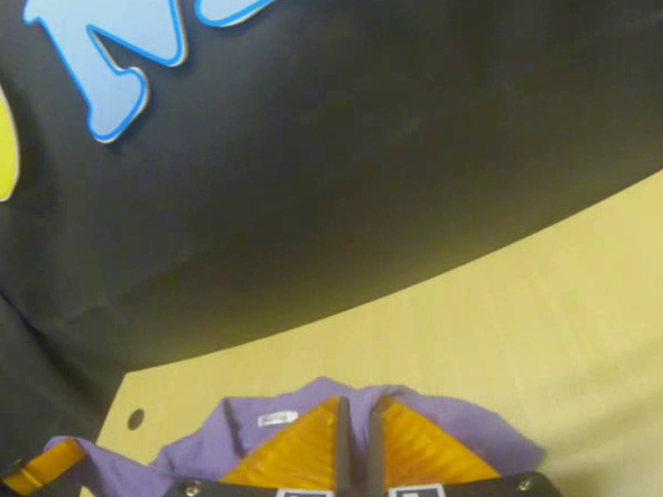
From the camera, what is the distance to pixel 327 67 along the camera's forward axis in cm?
25.5

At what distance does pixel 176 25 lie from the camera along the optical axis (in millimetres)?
234

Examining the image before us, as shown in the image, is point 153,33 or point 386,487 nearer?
point 386,487

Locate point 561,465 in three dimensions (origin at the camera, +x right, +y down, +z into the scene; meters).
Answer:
(0.154, 0.175, 0.167)

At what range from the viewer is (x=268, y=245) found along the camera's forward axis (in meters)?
0.385

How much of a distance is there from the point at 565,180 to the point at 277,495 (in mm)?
371

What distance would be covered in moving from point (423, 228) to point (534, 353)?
6.90 inches

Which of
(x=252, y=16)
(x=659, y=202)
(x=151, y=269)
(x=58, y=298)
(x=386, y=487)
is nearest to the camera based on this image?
(x=386, y=487)

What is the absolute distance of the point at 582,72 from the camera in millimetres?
227

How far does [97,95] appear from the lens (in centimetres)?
29.2

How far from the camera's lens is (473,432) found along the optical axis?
21.6 centimetres

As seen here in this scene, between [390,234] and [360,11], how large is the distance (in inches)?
9.48

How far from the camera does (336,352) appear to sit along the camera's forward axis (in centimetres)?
39.5

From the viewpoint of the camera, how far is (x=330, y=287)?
1.369ft

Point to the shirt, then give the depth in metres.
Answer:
(470, 434), 0.215 metres

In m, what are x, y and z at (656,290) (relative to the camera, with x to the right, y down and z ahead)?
(0.277, 0.046, 0.213)

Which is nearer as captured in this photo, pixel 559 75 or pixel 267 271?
pixel 559 75

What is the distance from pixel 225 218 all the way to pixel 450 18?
0.999ft
